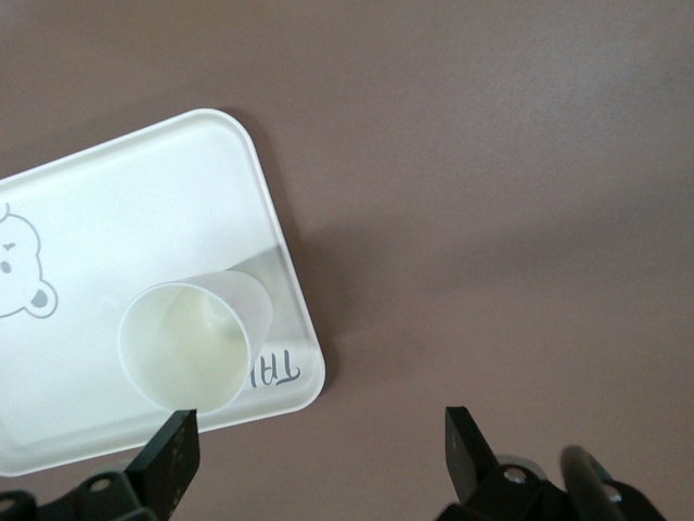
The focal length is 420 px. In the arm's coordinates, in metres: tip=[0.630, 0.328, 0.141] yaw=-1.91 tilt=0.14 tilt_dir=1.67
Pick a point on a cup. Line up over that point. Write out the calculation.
Cup: pixel (191, 333)
Where the gripper would land: (357, 311)
Gap right in the image ≈ -0.118 m
Gap up in the image ≈ -0.015 m
Image right, in the arm's axes = (cos(yaw), sin(yaw)) = (cos(-1.91), sin(-1.91)) = (-0.333, -0.943)
Image up, in the arm's axes = (-sin(yaw), cos(yaw)) = (0.943, -0.333)
Move = gap right × image right + gap up × image up = -0.118 × (-0.333, -0.943) + (-0.015) × (0.943, -0.333) = (0.025, 0.116) m
Goal = tip + move = (0.630, 0.328) + (0.025, 0.116) = (0.655, 0.444) m
Length of the move = √(0.025² + 0.116²) = 0.119 m
Lined up to begin with (within 0.02 m)? 0.119 ≥ 0.02, so no
